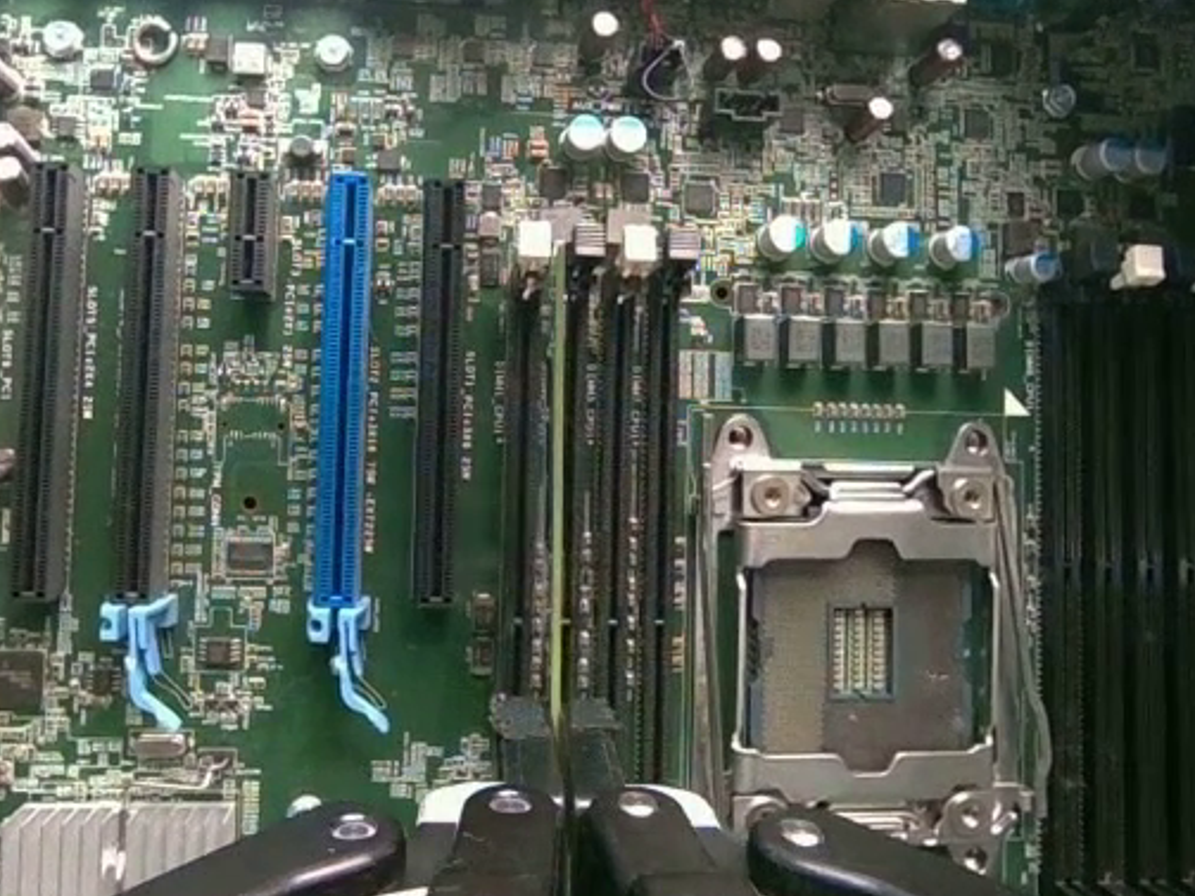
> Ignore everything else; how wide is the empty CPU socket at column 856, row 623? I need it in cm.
5.1
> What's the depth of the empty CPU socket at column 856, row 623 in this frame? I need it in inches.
8.3
